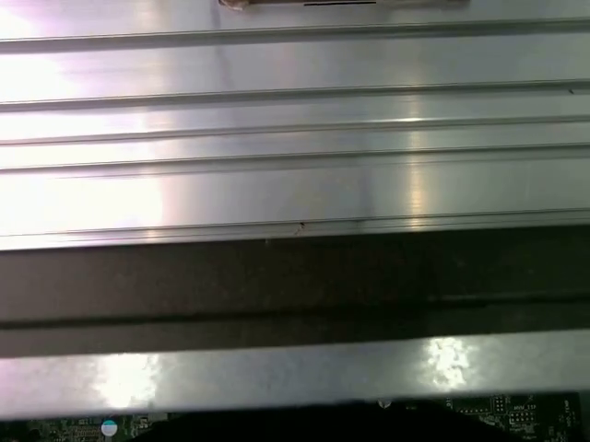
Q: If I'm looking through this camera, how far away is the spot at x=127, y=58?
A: 8.6 inches from the camera.
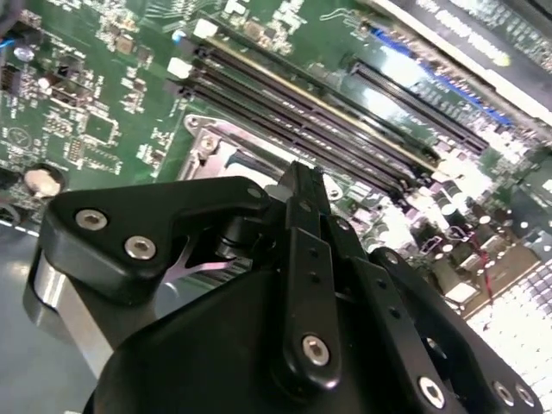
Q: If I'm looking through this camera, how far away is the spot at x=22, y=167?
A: 8.1 inches from the camera.
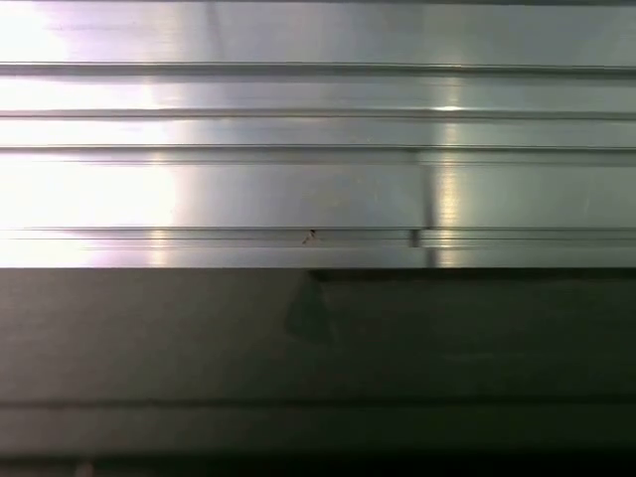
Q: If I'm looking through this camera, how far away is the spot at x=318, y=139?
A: 7.8 inches from the camera.
